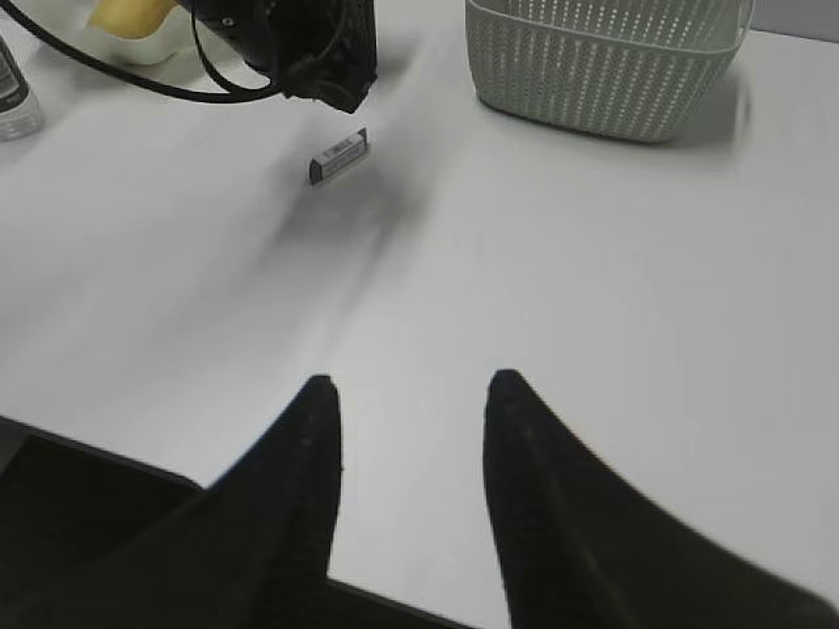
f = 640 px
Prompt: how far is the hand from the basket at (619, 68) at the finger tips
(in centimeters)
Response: 40.2 cm

